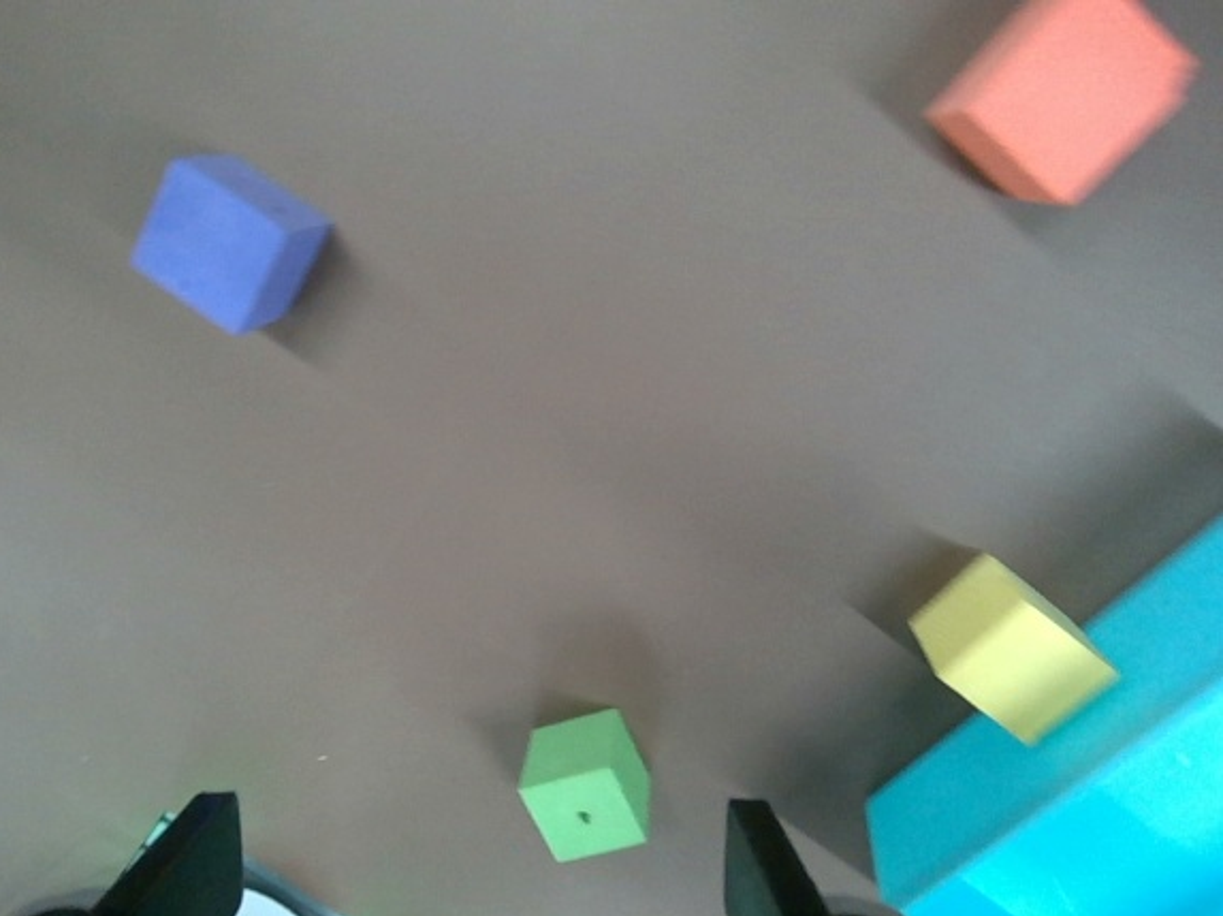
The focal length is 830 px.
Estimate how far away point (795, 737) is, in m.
0.526
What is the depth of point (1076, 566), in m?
0.459
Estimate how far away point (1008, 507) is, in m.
0.452
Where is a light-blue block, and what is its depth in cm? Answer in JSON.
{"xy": [229, 244], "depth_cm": 39.5}
